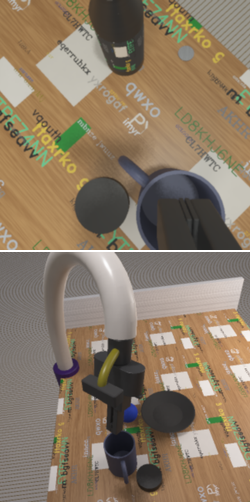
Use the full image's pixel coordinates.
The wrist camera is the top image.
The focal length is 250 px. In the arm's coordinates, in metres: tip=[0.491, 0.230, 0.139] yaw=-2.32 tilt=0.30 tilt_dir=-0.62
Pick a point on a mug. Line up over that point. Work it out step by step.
Mug: at (166, 190)
Going straight down, the gripper lands at: (162, 187)
Gap right in the image ≈ 0.005 m
Gap up in the image ≈ -0.004 m
Image right, in the arm's axes = (cos(yaw), sin(yaw)) = (cos(-2.32), sin(-2.32)) = (-0.681, -0.732)
Image up, in the arm's axes = (-sin(yaw), cos(yaw)) = (0.732, -0.681)
Move = gap right * image right + gap up * image up = 0.005 * (-0.681, -0.732) + (-0.004) * (0.732, -0.681) = (-0.006, -0.001) m
Target = tip + move = (0.491, 0.230) + (-0.006, -0.001) = (0.485, 0.229) m
Length of the move = sqrt((-0.006)^2 + (-0.001)^2) = 0.006 m
Lined up already (within 0.02 m)? 0.006 < 0.02, so yes
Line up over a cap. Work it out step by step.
Cap: at (102, 205)
Going straight down, the gripper lands at: (162, 187)
Gap right in the image ≈ -0.067 m
Gap up in the image ≈ -0.019 m
Image right, in the arm's axes = (cos(yaw), sin(yaw)) = (cos(-2.32), sin(-2.32)) = (-0.681, -0.732)
Image up, in the arm's axes = (-sin(yaw), cos(yaw)) = (0.732, -0.681)
Move = gap right * image right + gap up * image up = -0.067 * (-0.681, -0.732) + (-0.019) * (0.732, -0.681) = (0.032, 0.062) m
Target = tip + move = (0.491, 0.230) + (0.032, 0.062) = (0.523, 0.292) m
Length of the move = sqrt(0.032^2 + 0.062^2) = 0.070 m
Lined up already (within 0.02 m)? 0.070 >= 0.02, so no
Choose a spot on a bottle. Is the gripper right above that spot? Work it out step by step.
Bottle: at (119, 33)
Going straight down, the gripper lands at: (162, 187)
Gap right in the image ≈ -0.041 m
Gap up in the image ≈ 0.138 m
Image right, in the arm's axes = (cos(yaw), sin(yaw)) = (cos(-2.32), sin(-2.32)) = (-0.681, -0.732)
Image up, in the arm's axes = (-sin(yaw), cos(yaw)) = (0.732, -0.681)
Move = gap right * image right + gap up * image up = -0.041 * (-0.681, -0.732) + 0.138 * (0.732, -0.681) = (0.129, -0.064) m
Target = tip + move = (0.491, 0.230) + (0.129, -0.064) = (0.620, 0.166) m
Length of the move = sqrt(0.129^2 + (-0.064)^2) = 0.144 m
Lined up (within 0.02 m)? 0.144 >= 0.02, so no
